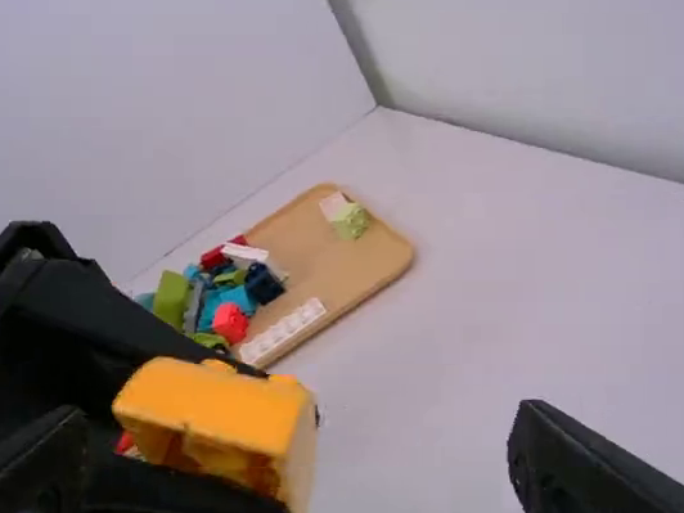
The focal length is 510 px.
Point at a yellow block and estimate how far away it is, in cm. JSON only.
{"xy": [207, 419], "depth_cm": 8.6}
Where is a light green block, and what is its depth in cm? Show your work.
Pixel: (172, 291)
Edges: (154, 296), (187, 303)
Span in the image = √((187 − 154)² + (303 − 296)²) = 34 px
Actual span ≈ 3.8 cm
Distance from the camera = focal length × actual span ÷ span in the image = 510 × 3.8 ÷ 34 = 57.0 cm
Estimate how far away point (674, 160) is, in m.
0.437
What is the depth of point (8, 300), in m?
0.123
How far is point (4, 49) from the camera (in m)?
0.642
